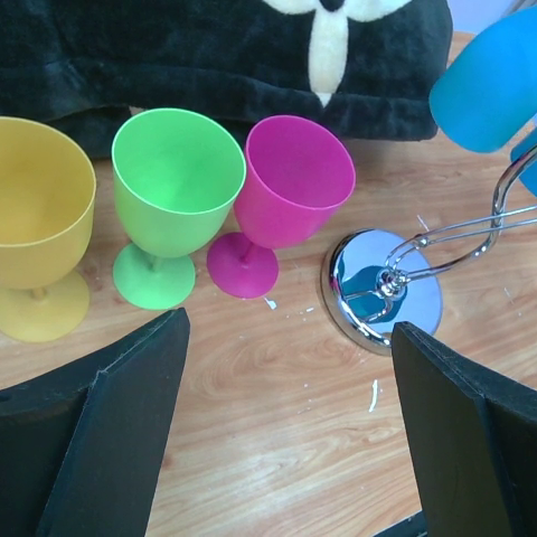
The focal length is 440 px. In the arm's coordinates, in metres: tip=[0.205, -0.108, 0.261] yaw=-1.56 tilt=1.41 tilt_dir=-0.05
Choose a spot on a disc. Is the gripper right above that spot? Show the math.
Disc: pixel (355, 262)
Going straight down, the gripper lands at: (184, 440)
Gap right in the image ≈ 0.154 m
Gap up in the image ≈ 0.192 m
Image right, in the arm's axes = (cos(yaw), sin(yaw)) = (cos(-1.56), sin(-1.56)) = (0.011, -1.000)
Image up, in the arm's axes = (-sin(yaw), cos(yaw)) = (1.000, 0.011)
Move = gap right × image right + gap up × image up = 0.154 × (0.011, -1.000) + 0.192 × (1.000, 0.011) = (0.194, -0.152) m
New position = tip + move = (0.205, -0.108) + (0.194, -0.152) = (0.399, -0.260) m
Distance to move = √(0.194² + (-0.152)²) = 0.246 m
Lined up (within 0.02 m)? 0.246 ≥ 0.02, so no
